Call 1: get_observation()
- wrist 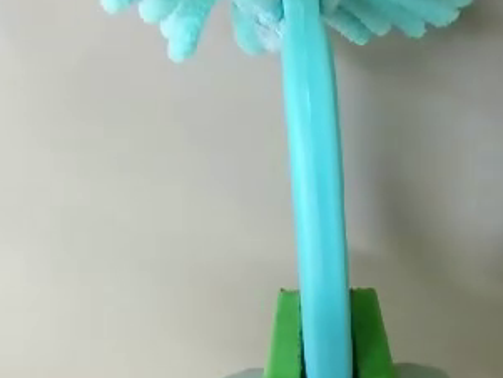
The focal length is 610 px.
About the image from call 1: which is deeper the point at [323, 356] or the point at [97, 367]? point at [97, 367]
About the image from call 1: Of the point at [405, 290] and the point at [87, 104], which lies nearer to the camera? point at [405, 290]
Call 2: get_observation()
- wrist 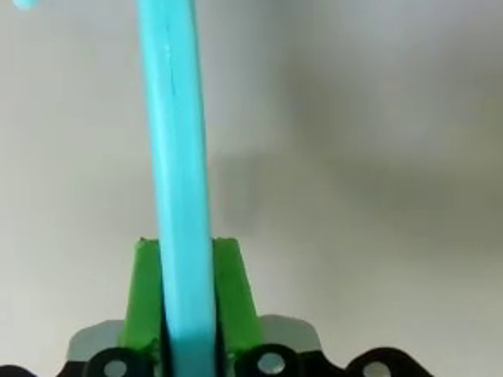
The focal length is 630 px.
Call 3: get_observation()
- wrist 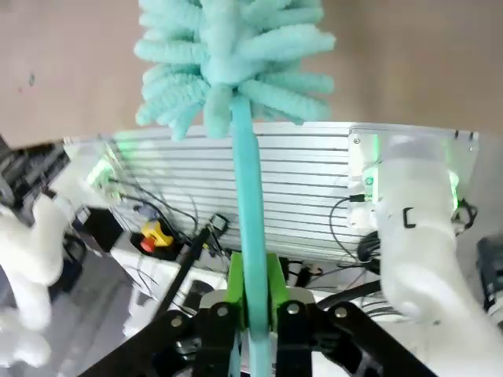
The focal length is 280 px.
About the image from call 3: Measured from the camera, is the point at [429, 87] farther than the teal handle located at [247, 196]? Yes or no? Yes.
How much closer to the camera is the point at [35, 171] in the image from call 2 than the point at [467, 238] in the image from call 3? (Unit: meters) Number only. 0.273
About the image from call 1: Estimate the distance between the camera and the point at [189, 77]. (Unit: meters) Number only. 0.210
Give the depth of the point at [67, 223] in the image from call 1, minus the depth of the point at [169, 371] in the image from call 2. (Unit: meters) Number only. 0.132
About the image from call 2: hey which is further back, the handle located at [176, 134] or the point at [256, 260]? point at [256, 260]
